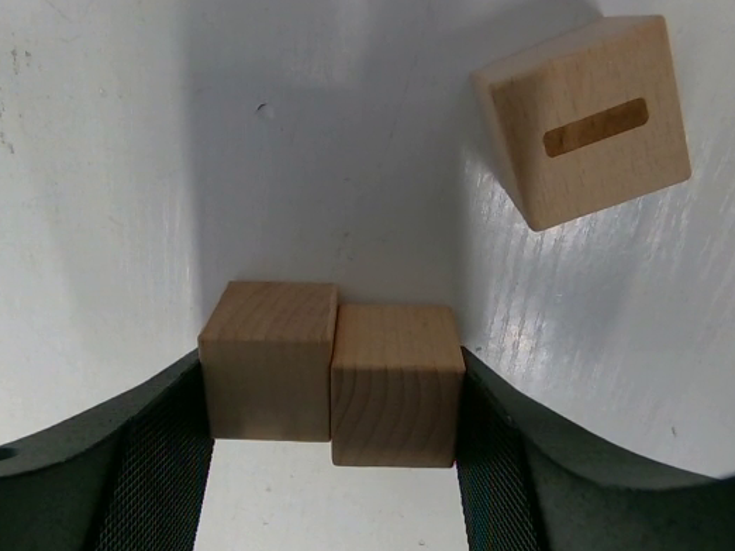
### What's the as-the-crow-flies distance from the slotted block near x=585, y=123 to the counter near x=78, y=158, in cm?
~11.6 centimetres

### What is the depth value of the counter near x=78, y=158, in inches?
~5.3 inches

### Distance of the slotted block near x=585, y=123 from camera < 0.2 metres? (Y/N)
Y

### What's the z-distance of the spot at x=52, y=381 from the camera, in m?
~0.166 metres

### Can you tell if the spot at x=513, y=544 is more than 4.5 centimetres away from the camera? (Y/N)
Y

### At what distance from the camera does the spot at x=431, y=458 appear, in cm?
~13.0 centimetres

